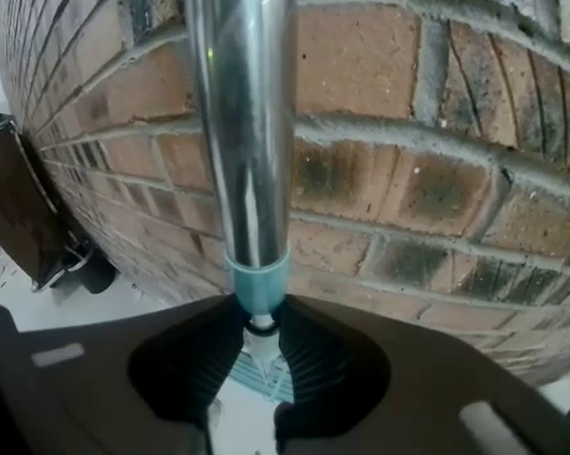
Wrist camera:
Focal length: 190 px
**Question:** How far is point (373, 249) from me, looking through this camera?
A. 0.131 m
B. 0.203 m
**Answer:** A. 0.131 m

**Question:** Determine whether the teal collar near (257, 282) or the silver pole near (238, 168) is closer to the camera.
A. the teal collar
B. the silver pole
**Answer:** B. the silver pole

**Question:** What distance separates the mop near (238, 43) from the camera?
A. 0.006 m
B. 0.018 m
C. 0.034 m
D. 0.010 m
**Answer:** C. 0.034 m

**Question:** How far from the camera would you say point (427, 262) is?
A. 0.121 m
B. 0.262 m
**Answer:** A. 0.121 m

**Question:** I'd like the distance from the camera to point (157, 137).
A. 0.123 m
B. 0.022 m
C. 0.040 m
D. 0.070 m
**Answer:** A. 0.123 m

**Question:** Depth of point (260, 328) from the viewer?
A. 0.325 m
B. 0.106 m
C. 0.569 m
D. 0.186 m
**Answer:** B. 0.106 m

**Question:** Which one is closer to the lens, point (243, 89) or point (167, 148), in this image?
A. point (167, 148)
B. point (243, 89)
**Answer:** B. point (243, 89)

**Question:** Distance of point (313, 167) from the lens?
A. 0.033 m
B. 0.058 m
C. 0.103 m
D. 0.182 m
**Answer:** C. 0.103 m

